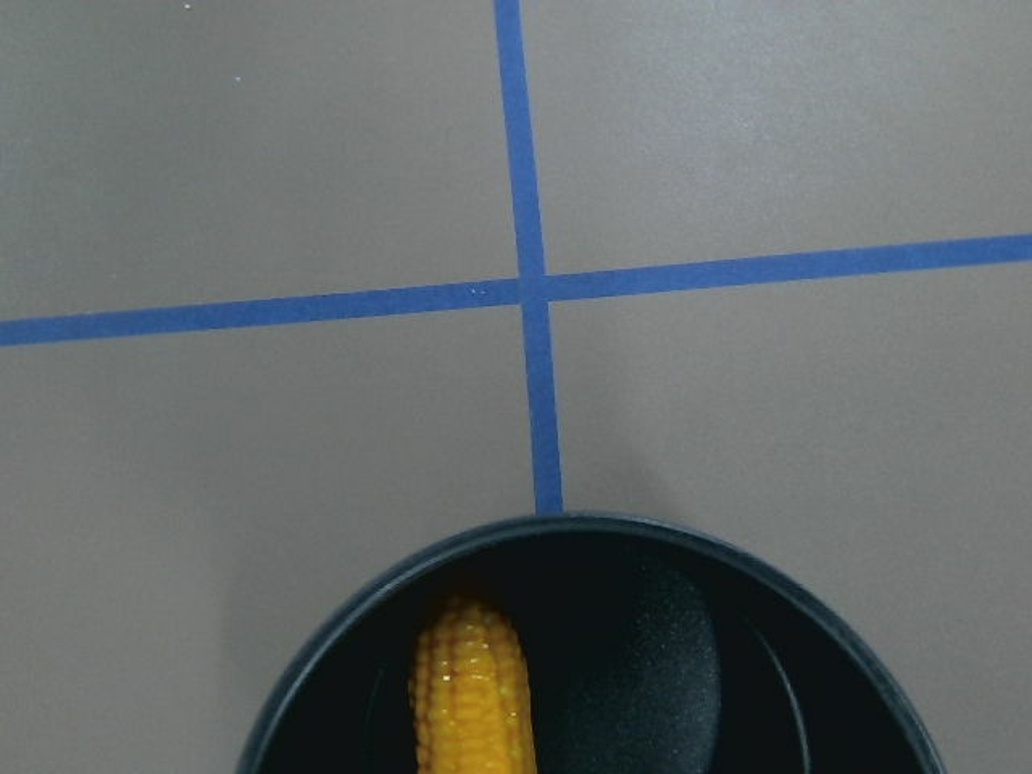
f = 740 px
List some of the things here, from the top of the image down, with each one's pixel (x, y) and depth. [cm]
black bowl: [650, 647], 25.2 cm
yellow corn cob: [470, 686], 23.2 cm

